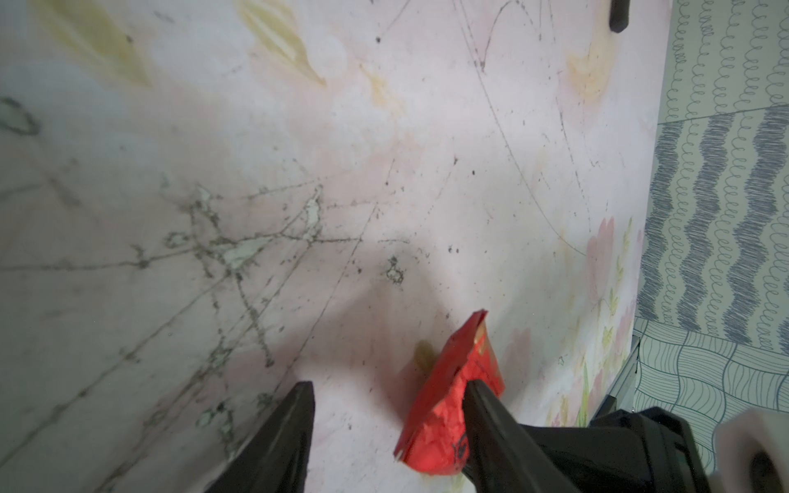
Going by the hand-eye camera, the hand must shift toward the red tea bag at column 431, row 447 down.
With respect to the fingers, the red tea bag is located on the right.
